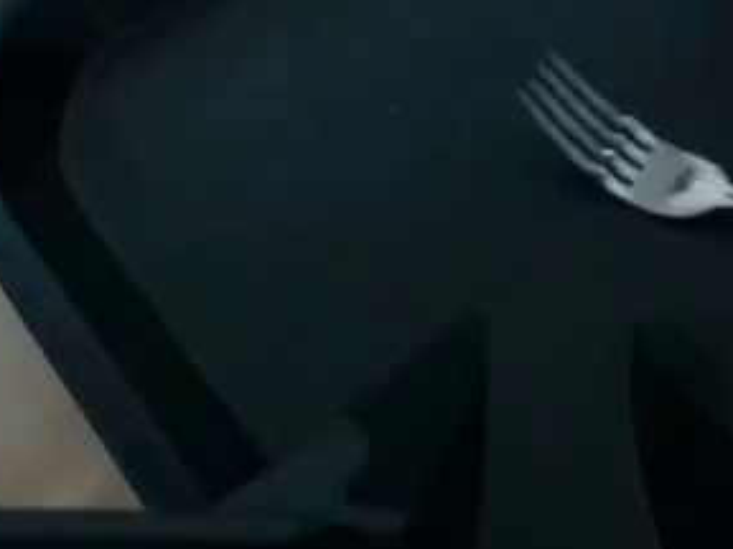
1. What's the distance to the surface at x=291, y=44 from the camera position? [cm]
I'd estimate 22.4 centimeters.
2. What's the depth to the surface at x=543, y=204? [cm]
That's 19.4 centimeters.
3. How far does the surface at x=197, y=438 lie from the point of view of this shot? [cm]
16.9 centimeters.
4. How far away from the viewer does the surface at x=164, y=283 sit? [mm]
192 millimeters.
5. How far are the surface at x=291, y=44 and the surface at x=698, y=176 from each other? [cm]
11.3 centimeters or so.
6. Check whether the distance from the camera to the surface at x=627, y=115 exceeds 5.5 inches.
yes
